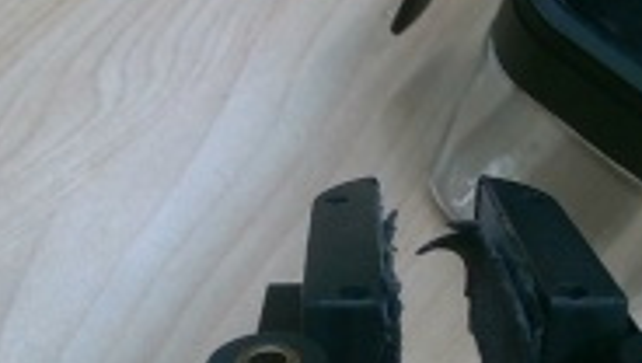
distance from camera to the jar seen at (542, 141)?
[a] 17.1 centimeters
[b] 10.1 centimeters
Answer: [a]
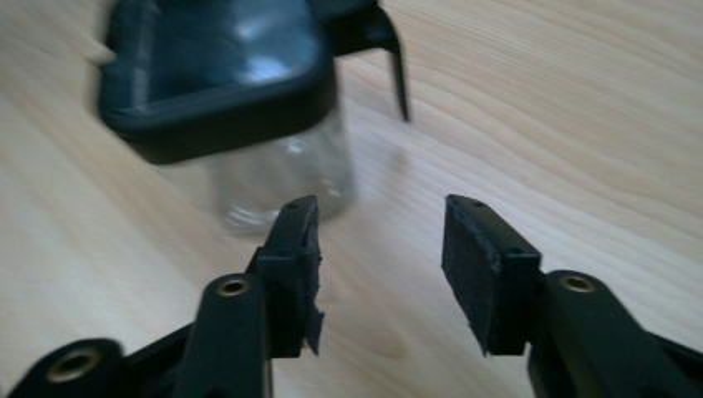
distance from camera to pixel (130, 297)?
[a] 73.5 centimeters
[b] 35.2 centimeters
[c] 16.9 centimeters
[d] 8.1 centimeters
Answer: [c]
